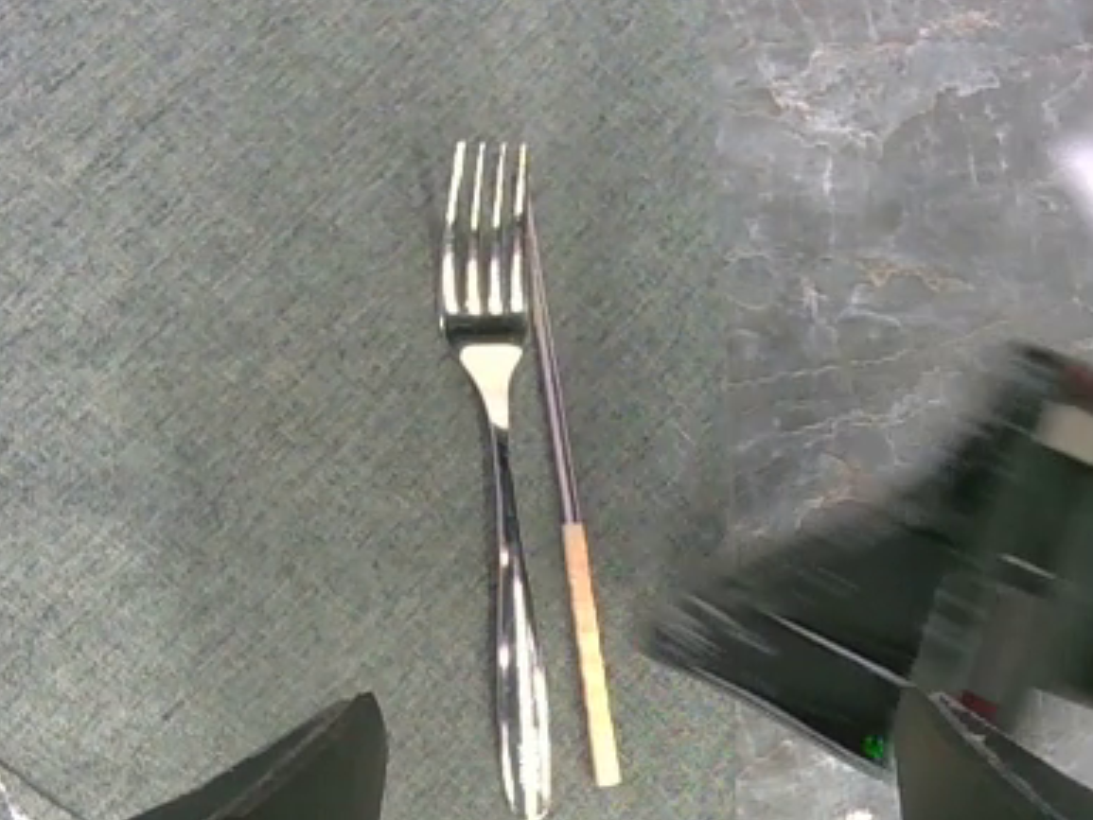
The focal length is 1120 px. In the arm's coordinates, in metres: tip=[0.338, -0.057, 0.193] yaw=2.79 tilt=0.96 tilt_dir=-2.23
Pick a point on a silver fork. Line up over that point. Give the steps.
Silver fork: pixel (484, 319)
Where the gripper would land: (390, 655)
Error right in the picture ≈ 0.026 m
Error up in the picture ≈ 0.097 m
Picture right, in the arm's axes = (cos(yaw), sin(yaw)) = (cos(2.79), sin(2.79)) = (-0.939, 0.344)
Picture up, in the arm's axes = (-sin(yaw), cos(yaw)) = (-0.344, -0.939)
Move = error right * picture right + error up * picture up = 0.026 * (-0.939, 0.344) + 0.097 * (-0.344, -0.939) = (-0.058, -0.082) m
New position = tip + move = (0.338, -0.057) + (-0.058, -0.082) = (0.280, -0.139) m
Distance to move = sqrt((-0.058)^2 + (-0.082)^2) = 0.100 m
Already lined up (within 0.02 m)? 0.100 >= 0.02, so no
